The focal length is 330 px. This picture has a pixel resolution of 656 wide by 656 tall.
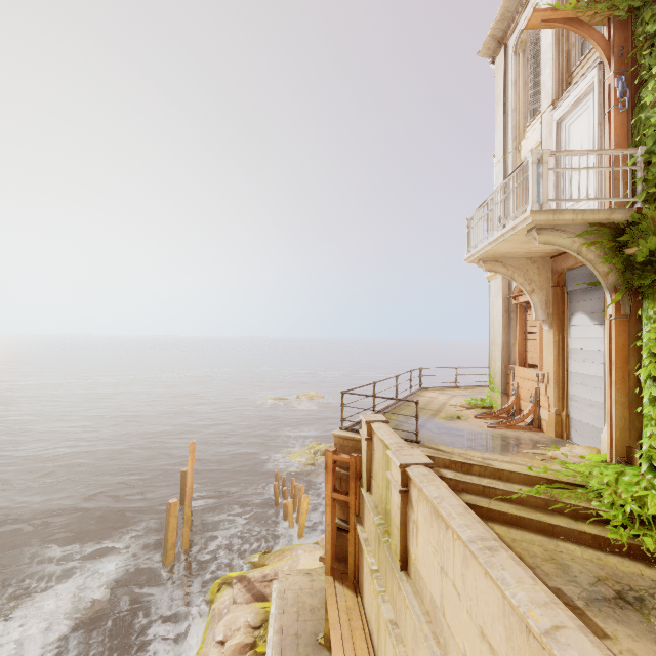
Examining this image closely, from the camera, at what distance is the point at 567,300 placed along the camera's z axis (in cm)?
806

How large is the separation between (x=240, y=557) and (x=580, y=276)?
18.9m

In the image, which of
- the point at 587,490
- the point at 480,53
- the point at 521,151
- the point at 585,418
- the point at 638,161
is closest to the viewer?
the point at 587,490

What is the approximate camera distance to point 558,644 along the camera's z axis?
202 centimetres

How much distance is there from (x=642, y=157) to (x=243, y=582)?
54.3 ft

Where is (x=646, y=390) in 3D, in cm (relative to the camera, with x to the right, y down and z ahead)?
(537, 105, 554)

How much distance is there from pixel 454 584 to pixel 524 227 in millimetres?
5858

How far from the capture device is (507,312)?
35.6 ft

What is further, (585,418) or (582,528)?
(585,418)

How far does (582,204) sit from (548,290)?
2.10 m

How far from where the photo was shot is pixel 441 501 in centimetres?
371

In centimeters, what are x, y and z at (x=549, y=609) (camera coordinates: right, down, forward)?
(153, 194, 226)

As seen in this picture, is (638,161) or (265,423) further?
(265,423)

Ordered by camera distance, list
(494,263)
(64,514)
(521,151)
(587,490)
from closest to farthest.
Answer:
(587,490) < (494,263) < (521,151) < (64,514)

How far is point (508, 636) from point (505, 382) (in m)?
9.46

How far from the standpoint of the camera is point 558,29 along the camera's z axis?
8422mm

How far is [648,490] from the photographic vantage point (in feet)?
16.6

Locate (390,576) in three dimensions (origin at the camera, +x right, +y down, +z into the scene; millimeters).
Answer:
(980, 3928, 5184)

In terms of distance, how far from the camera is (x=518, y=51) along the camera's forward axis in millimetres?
10578

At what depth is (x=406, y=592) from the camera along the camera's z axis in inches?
171

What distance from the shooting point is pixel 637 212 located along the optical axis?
563 centimetres

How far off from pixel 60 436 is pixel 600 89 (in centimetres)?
4807

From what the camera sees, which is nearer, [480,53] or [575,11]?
[575,11]
